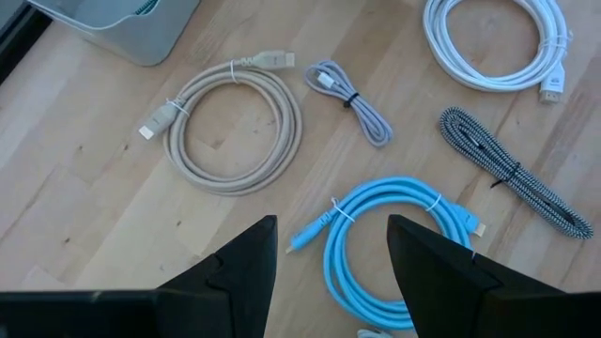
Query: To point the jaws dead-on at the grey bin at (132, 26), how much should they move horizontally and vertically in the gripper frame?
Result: left: 0.165 meters, up: 0.086 meters
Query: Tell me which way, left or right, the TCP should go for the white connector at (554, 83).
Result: right
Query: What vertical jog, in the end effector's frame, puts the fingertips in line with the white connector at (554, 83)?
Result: up: 0.036 meters
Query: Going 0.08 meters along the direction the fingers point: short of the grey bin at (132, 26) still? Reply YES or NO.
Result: YES
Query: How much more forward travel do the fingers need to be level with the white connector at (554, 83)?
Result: 0.224 meters
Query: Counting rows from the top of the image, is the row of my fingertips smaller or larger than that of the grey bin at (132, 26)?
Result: larger
